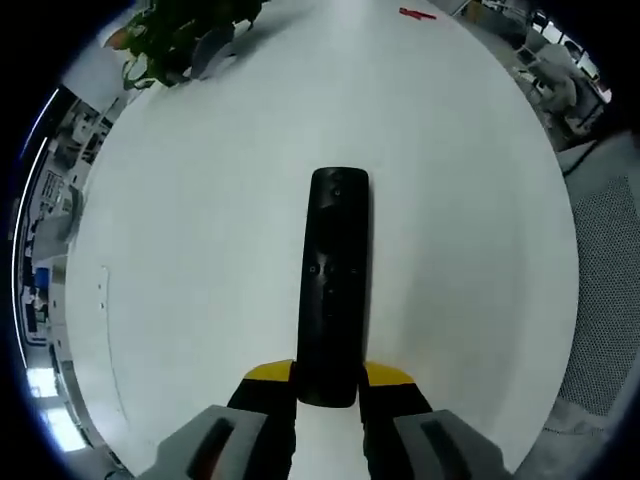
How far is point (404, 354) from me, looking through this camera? 4.7 inches.
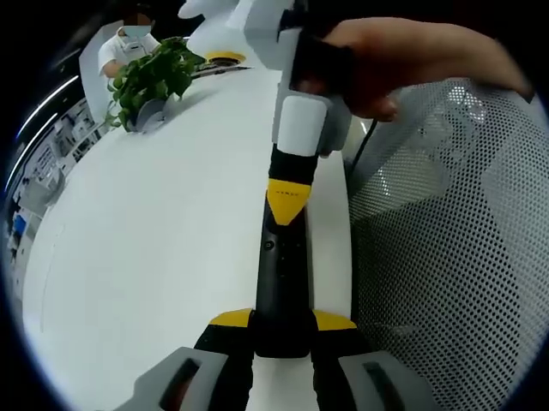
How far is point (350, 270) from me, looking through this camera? 5.4 inches.
